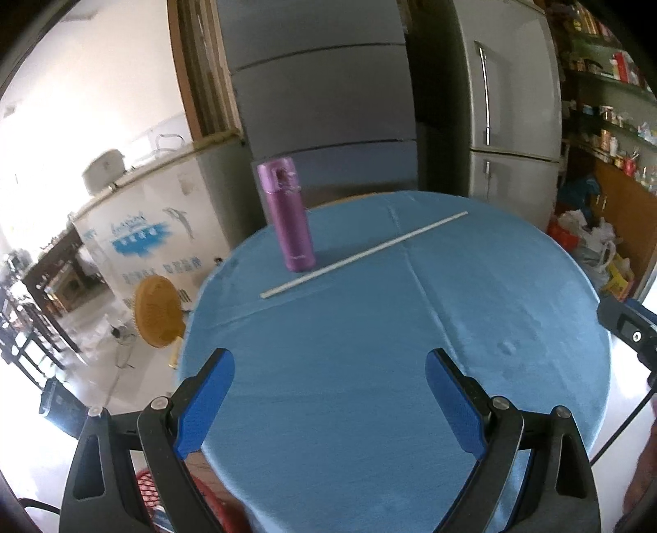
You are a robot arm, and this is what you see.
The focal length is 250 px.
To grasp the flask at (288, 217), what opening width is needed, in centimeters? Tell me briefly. For the flask at (288, 217), the width is 6.4 cm.
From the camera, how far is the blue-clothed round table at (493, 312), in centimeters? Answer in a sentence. The blue-clothed round table at (493, 312) has a depth from the camera of 34.4 cm.
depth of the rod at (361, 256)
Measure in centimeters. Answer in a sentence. From the lens, the rod at (361, 256) is about 51.4 cm away.
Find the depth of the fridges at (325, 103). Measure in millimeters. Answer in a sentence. From the lens, the fridges at (325, 103) is about 648 mm away.
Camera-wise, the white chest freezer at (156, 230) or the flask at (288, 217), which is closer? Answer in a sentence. Measured from the camera, the closer of the white chest freezer at (156, 230) and the flask at (288, 217) is the flask.
